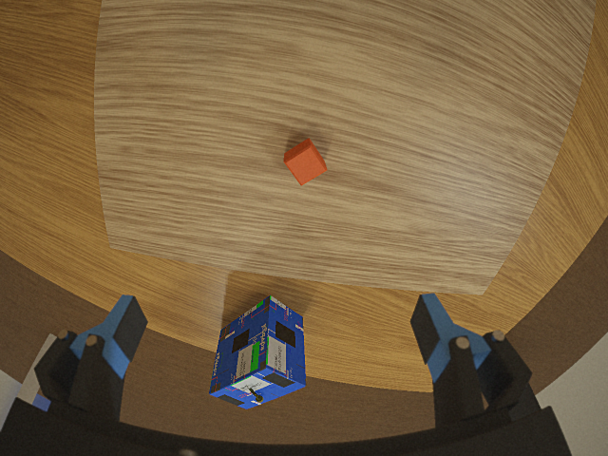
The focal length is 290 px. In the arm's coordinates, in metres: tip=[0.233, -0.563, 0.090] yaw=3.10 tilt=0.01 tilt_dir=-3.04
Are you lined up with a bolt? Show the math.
Bolt: pixel (258, 397)
Going straight down, the gripper lands at: (282, 175)
Error right in the image ≈ -0.030 m
Error up in the image ≈ -0.177 m
Image right, in the arm's axes = (cos(yaw), sin(yaw)) = (cos(3.10), sin(3.10)) = (-0.999, 0.042)
Image up, in the arm's axes = (-sin(yaw), cos(yaw)) = (-0.042, -0.999)
Move = error right · image right + error up · image up = -0.030 · (-0.999, 0.042) + (-0.177) · (-0.042, -0.999) = (0.037, 0.176) m
Target = tip + move = (0.233, -0.563) + (0.037, 0.176) = (0.270, -0.387) m
Length of the move = √(0.037² + 0.176²) = 0.180 m
Lined up (within 0.02 m)? 0.180 ≥ 0.02, so no
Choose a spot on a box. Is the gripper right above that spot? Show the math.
Box: pixel (259, 355)
Going straight down, the gripper lands at: (282, 175)
Error right in the image ≈ -0.024 m
Error up in the image ≈ -0.133 m
Image right, in the arm's axes = (cos(yaw), sin(yaw)) = (cos(3.10), sin(3.10)) = (-0.999, 0.042)
Image up, in the arm's axes = (-sin(yaw), cos(yaw)) = (-0.042, -0.999)
Move = error right · image right + error up · image up = -0.024 · (-0.999, 0.042) + (-0.133) · (-0.042, -0.999) = (0.030, 0.132) m
Target = tip + move = (0.233, -0.563) + (0.030, 0.132) = (0.263, -0.431) m
Length of the move = √(0.030² + 0.132²) = 0.135 m
Lined up (within 0.02 m)? 0.135 ≥ 0.02, so no
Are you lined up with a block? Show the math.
Block: pixel (304, 161)
Going straight down, the gripper lands at: (282, 175)
Error right in the image ≈ 0.017 m
Error up in the image ≈ 0.018 m
Image right, in the arm's axes = (cos(yaw), sin(yaw)) = (cos(3.10), sin(3.10)) = (-0.999, 0.042)
Image up, in the arm's axes = (-sin(yaw), cos(yaw)) = (-0.042, -0.999)
Move = error right · image right + error up · image up = 0.017 · (-0.999, 0.042) + 0.018 · (-0.042, -0.999) = (-0.018, -0.017) m
Target = tip + move = (0.233, -0.563) + (-0.018, -0.017) = (0.215, -0.580) m
Length of the move = √((-0.018)² + (-0.017)²) = 0.025 m
Lined up (within 0.02 m)? 0.025 ≥ 0.02, so no
